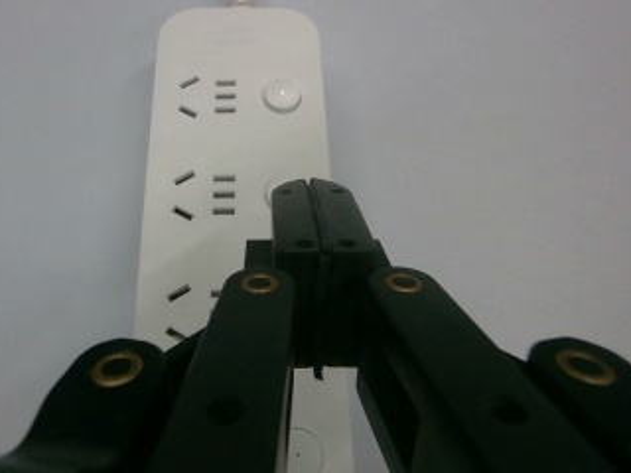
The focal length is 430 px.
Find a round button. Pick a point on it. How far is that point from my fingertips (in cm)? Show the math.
Where the fingertips would meet: at (316, 244), depth ≈ 11.2 cm
Round button: at (282, 93), depth ≈ 17.0 cm
Ahead = object depth − fingertip depth = 17.0 − 11.2 = 5.8 cm
Right of the fingertips ≈ -0.8 cm
Down from the fingertips ≈ -5.9 cm
Straight-line distance = √(ahead² + right² + down²) = √(5.8² + (-0.8)² + (-5.9)²) = 8.3 cm
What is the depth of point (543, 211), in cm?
18.8
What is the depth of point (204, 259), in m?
0.148
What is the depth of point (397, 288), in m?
0.071
